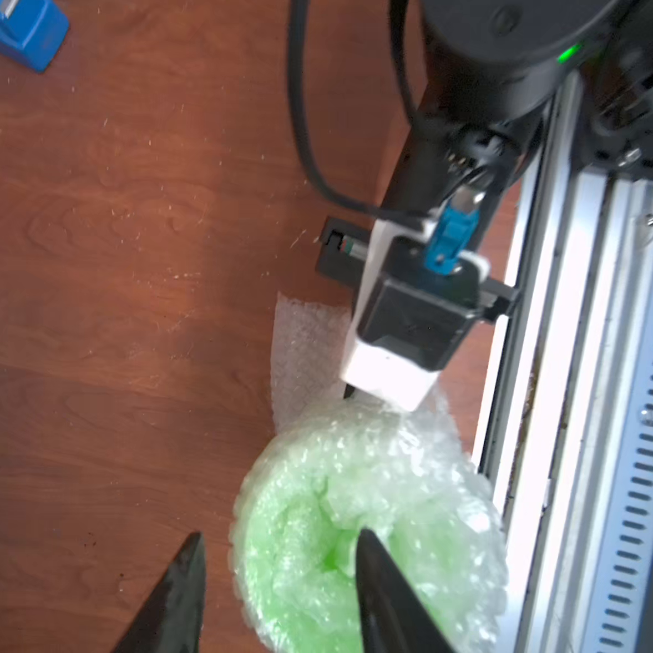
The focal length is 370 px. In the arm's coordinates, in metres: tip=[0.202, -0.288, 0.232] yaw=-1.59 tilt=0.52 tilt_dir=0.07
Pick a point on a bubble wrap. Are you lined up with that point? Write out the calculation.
Bubble wrap: at (364, 464)
Going straight down, the gripper lands at: (291, 477)
Offset right in the picture ~ 0.028 m
Offset up in the picture ~ 0.005 m
Picture right, in the arm's axes = (cos(yaw), sin(yaw)) = (cos(-1.59), sin(-1.59)) = (-0.019, -1.000)
Picture up, in the arm's axes = (-sin(yaw), cos(yaw)) = (1.000, -0.019)
Move = offset right * picture right + offset up * picture up = 0.028 * (-0.019, -1.000) + 0.005 * (1.000, -0.019) = (0.004, -0.028) m
Goal = tip + move = (0.202, -0.288) + (0.004, -0.028) = (0.206, -0.316) m
Length of the move = sqrt(0.004**2 + (-0.028)**2) = 0.028 m
Lined up (within 0.02 m)? 0.028 >= 0.02, so no
